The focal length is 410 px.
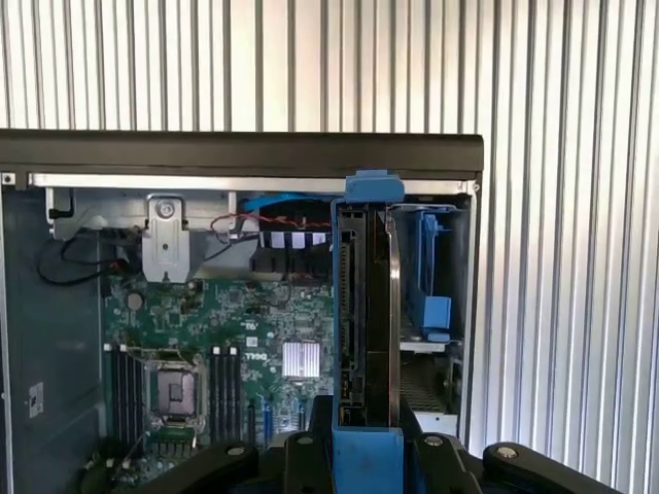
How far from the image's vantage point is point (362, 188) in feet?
0.38

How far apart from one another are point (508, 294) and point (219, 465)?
0.48 m

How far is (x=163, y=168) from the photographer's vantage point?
331 mm

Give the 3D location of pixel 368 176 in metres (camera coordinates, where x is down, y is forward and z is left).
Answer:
(-0.022, 0.117, -0.011)

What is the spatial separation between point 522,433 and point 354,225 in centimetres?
51.8

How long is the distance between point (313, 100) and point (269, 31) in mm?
99

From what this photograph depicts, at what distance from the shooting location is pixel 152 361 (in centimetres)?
49.8

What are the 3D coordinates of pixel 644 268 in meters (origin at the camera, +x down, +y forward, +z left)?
(0.020, 0.487, -0.383)

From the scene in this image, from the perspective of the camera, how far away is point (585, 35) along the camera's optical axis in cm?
47.1

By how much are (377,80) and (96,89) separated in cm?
35.2

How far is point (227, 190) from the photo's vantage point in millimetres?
336

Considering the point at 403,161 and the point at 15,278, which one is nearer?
the point at 403,161

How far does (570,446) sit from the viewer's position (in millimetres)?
508

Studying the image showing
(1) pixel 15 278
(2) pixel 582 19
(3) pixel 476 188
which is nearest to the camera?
(3) pixel 476 188

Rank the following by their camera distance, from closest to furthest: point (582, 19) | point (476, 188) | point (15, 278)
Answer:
point (476, 188), point (15, 278), point (582, 19)

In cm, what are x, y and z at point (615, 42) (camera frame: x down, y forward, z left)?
(-24.4, 46.8, -33.4)

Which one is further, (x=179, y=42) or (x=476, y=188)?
(x=179, y=42)

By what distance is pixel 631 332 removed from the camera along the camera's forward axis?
49.4 cm

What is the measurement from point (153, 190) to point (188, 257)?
0.07 metres

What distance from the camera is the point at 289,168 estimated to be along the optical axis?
0.33 m

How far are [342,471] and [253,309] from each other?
1.271 ft

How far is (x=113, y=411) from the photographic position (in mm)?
505

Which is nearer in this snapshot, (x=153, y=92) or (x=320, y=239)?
(x=320, y=239)
